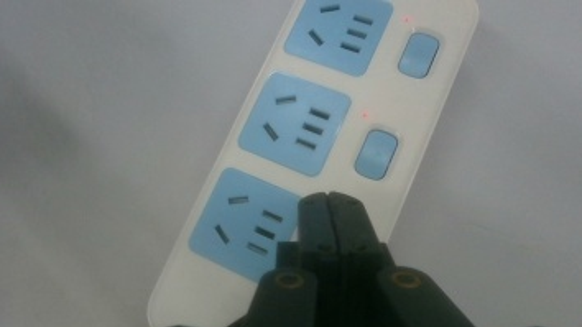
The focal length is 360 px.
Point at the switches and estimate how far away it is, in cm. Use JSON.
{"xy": [377, 153], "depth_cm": 12.8}
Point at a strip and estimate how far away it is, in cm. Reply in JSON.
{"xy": [319, 124], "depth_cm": 13.3}
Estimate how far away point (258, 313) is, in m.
0.062
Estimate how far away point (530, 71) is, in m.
0.156
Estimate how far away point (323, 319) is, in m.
0.078
